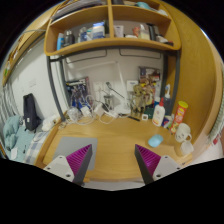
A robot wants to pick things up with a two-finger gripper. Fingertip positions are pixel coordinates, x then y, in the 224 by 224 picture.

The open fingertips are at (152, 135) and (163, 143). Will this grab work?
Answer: Yes

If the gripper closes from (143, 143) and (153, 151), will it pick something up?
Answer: No

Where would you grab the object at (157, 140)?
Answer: [[151, 137], [160, 144]]

